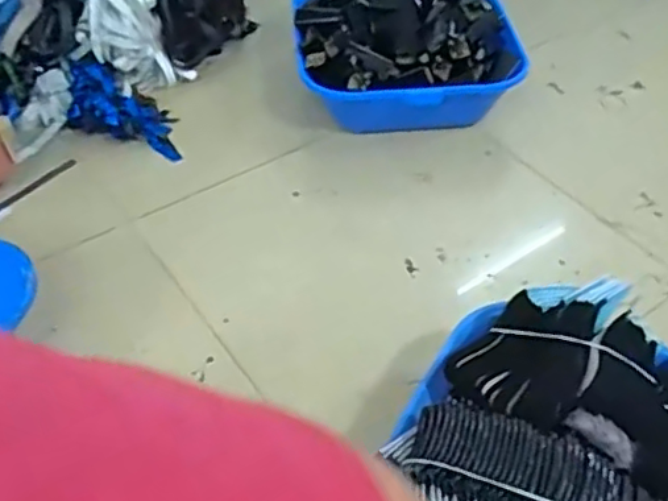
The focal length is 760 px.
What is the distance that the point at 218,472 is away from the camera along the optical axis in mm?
186

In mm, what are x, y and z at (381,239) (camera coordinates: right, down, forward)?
(98, -23, 1558)

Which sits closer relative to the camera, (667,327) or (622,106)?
(667,327)

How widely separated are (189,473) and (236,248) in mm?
1439

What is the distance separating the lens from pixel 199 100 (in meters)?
1.983

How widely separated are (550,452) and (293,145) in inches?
43.02

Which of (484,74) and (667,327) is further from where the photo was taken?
(484,74)

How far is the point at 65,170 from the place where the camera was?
172.7cm

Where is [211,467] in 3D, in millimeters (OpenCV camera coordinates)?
(-29, 51, 185)

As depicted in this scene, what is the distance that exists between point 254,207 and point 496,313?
0.685m

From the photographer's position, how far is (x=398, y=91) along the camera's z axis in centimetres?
165.4

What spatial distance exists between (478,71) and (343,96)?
0.332m

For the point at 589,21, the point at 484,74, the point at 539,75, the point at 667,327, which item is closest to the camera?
the point at 667,327

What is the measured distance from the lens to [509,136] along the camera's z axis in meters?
1.772

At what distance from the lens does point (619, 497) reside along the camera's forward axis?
2.811 ft

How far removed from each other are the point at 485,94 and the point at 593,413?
0.936m

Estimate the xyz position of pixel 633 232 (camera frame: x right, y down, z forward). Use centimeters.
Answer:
(62.5, -3.7, 155.7)

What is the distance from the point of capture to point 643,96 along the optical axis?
1.939 metres

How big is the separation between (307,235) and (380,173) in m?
0.236

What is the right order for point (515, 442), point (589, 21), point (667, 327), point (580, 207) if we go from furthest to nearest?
point (589, 21)
point (580, 207)
point (667, 327)
point (515, 442)

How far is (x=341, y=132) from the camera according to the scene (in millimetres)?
1798

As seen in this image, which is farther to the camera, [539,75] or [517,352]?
[539,75]

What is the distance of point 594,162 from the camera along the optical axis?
5.611ft
